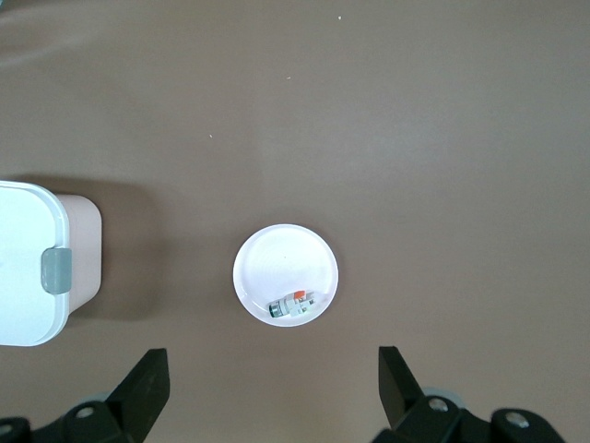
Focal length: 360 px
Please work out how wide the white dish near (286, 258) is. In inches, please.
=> 7.2
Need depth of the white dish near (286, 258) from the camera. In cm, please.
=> 63.5
